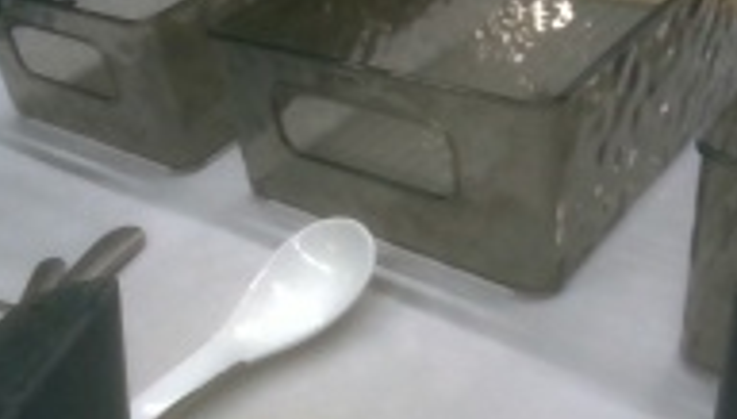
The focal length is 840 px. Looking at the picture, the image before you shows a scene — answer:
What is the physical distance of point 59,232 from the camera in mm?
365

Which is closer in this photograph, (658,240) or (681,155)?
(658,240)

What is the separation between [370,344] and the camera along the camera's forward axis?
284mm

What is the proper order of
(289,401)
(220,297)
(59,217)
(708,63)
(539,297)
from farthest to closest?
(59,217) > (708,63) > (220,297) > (539,297) > (289,401)

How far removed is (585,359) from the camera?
0.875ft

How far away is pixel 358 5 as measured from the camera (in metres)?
0.399

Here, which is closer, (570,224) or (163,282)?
(570,224)

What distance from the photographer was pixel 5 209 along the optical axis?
38.7 centimetres

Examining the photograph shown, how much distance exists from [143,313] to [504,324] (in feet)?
0.442

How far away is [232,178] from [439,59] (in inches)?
5.44

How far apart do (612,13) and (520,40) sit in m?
0.058

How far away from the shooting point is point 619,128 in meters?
0.290

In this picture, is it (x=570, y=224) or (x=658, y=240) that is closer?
(x=570, y=224)

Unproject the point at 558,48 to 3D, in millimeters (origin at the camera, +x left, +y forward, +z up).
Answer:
(-99, 449, 84)

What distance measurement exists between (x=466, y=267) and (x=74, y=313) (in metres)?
0.229

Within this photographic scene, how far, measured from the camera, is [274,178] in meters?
0.353

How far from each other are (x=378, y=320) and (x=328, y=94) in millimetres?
82

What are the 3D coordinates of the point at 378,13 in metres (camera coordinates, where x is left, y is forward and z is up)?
(-0.004, 0.413, 0.094)

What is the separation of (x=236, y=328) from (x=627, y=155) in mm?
152

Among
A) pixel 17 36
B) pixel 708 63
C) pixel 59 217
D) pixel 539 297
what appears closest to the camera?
pixel 539 297

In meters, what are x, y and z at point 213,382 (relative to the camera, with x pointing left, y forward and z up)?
(0.053, 0.277, -0.058)

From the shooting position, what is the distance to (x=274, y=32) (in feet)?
1.185

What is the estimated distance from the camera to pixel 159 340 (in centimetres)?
29.8
